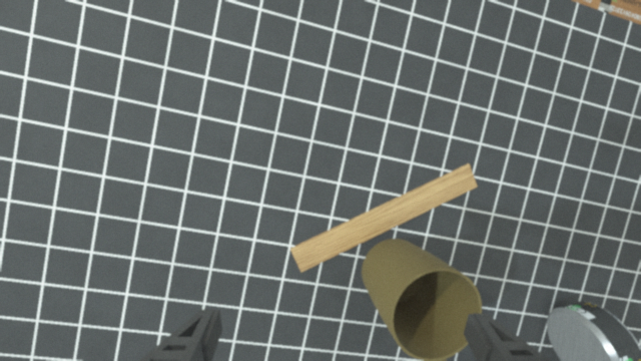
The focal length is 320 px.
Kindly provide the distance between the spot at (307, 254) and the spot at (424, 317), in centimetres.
12.9
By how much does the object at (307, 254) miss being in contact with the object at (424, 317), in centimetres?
0.9
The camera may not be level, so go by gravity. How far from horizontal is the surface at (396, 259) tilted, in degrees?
88
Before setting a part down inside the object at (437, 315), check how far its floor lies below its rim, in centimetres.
8.6
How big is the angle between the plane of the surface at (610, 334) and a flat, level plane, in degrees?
50
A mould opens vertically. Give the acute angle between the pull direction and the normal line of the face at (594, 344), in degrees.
90
